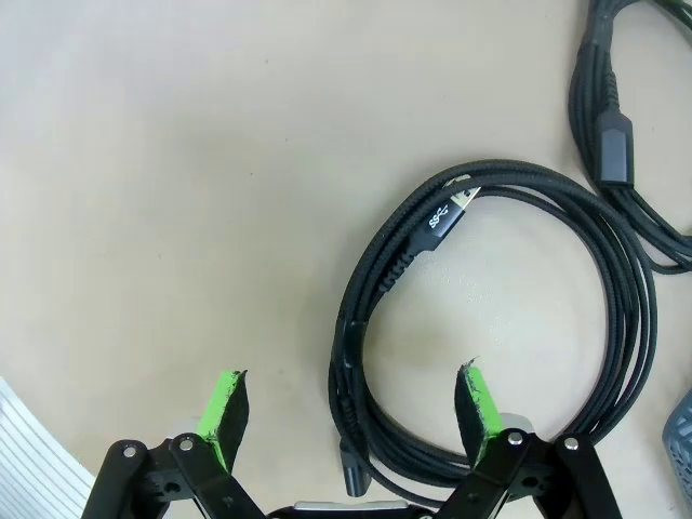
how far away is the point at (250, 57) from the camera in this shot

6.0 in

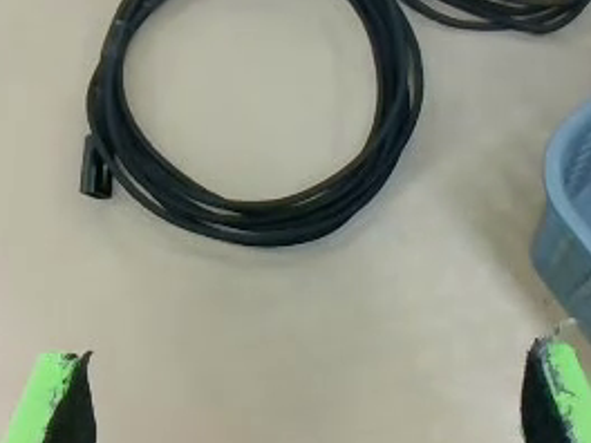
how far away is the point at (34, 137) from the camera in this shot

16.2 in

